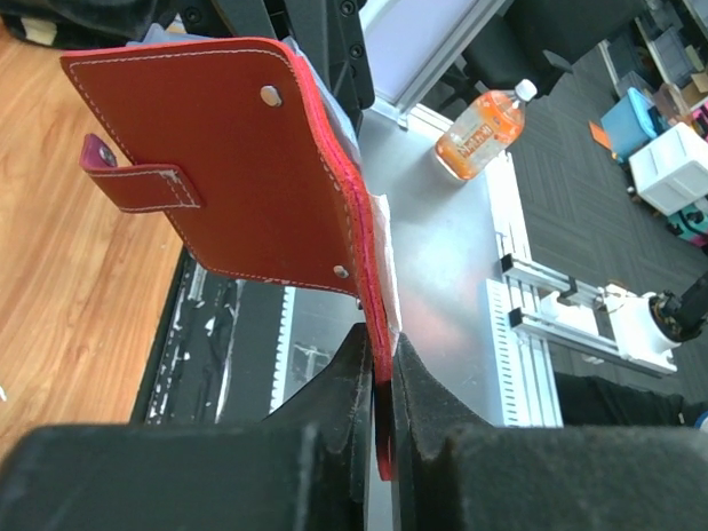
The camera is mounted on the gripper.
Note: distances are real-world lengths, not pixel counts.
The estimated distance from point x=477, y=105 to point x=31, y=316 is 69 cm.
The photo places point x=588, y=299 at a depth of 93 cm.
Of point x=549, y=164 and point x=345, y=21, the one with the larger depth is point x=549, y=164.
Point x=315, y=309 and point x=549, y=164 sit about 279 cm from each other.
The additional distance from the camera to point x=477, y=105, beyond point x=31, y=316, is 36 cm.
